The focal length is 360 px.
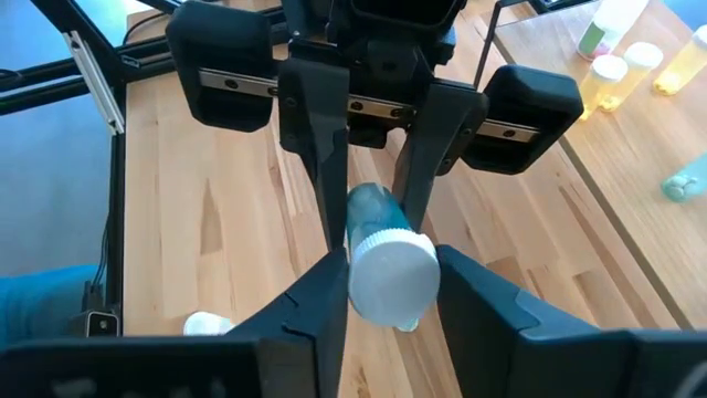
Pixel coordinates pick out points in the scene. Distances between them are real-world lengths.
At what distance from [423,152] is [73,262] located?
53.3 centimetres

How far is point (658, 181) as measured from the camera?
318 millimetres

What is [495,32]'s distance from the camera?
411 millimetres

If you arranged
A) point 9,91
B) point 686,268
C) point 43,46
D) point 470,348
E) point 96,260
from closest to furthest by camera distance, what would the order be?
point 470,348 → point 686,268 → point 96,260 → point 9,91 → point 43,46

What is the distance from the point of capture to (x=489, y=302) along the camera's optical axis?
7.0 cm

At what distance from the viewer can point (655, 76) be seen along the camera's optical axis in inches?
14.63

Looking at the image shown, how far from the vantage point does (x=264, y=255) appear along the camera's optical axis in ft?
1.52

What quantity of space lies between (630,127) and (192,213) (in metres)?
0.53

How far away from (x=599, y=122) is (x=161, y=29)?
2.372ft

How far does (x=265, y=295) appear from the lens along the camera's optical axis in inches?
17.39

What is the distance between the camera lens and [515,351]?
60 mm

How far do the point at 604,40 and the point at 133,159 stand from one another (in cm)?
63.4

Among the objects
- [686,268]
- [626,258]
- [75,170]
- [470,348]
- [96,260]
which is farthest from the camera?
[75,170]

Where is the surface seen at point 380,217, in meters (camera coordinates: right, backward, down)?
(0.007, -0.121, 0.006)

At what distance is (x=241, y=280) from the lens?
45.2 cm

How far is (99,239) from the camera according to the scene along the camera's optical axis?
19.20 inches

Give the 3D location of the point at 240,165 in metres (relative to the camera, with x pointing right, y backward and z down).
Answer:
(-0.178, -0.528, -0.050)

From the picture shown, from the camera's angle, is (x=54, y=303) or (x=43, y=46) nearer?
(x=54, y=303)

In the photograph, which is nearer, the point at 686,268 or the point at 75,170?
the point at 686,268

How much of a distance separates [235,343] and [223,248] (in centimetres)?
47.1

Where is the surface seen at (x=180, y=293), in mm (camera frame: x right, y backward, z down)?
(-227, -448, 119)

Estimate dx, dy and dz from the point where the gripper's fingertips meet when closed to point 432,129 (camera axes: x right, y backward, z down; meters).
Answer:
(0.021, -0.049, -0.049)

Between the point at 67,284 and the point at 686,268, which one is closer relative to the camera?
the point at 686,268

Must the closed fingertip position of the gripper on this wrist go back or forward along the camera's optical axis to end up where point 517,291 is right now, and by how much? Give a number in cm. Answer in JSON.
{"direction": "back", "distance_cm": 3.4}

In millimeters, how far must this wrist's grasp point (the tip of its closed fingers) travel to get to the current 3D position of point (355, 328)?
337

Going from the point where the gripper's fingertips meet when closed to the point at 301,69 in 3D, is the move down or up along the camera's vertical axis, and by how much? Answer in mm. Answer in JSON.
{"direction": "up", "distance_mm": 72}

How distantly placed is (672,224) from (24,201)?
0.79 meters
